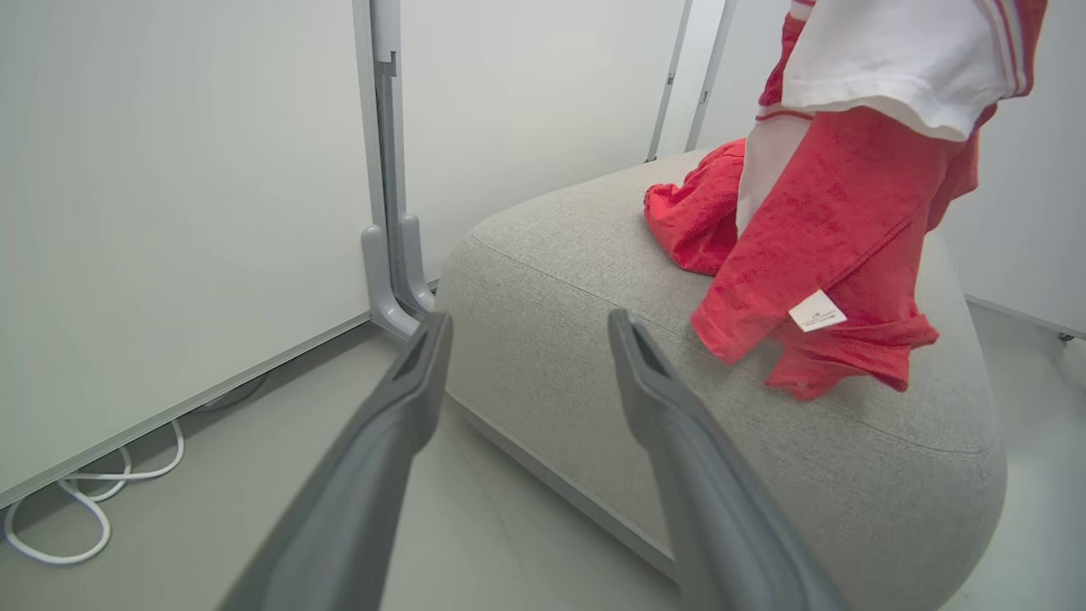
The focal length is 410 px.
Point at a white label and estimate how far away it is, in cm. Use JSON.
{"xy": [816, 315], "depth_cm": 27.3}
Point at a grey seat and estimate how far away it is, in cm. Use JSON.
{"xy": [876, 461], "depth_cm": 27.6}
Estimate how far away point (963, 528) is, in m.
0.263
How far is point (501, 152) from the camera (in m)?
0.880
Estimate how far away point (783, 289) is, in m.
0.287
